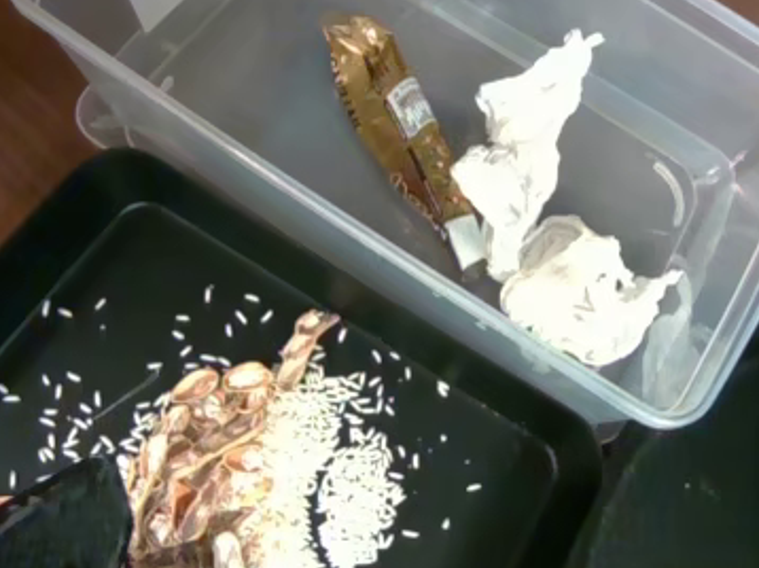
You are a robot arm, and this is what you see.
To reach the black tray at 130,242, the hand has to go left.
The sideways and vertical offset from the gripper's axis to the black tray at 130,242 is 16.4 centimeters to the left and 7.4 centimeters down.
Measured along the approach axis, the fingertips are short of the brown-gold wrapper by 28.3 centimeters.
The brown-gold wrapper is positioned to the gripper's left.
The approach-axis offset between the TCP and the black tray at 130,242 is 23.0 centimeters.
